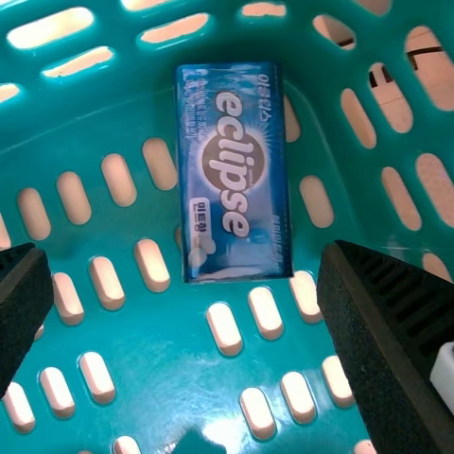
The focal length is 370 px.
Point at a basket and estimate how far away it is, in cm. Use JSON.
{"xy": [36, 115], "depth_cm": 14.2}
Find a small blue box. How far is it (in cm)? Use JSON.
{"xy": [232, 165], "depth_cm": 13.0}
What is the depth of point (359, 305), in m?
0.087
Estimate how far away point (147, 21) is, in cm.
11.3
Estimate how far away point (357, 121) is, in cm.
12.8
